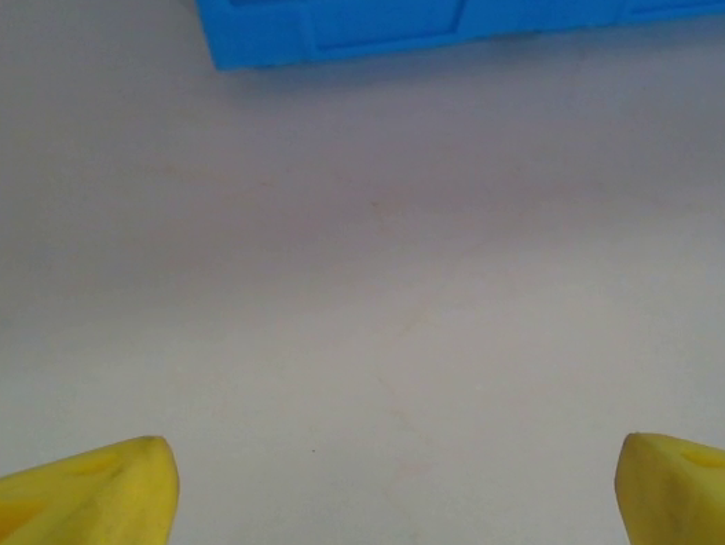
Looking through the camera, the spot at <79, 340> is about 21.5 cm away.
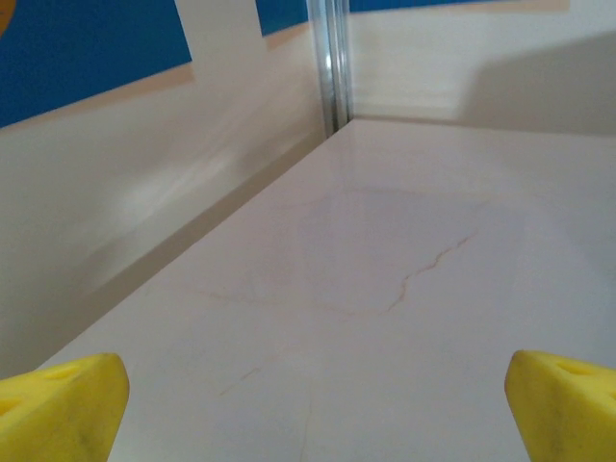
Looking through the camera, the spot at <494, 214> is about 30.5 cm away.
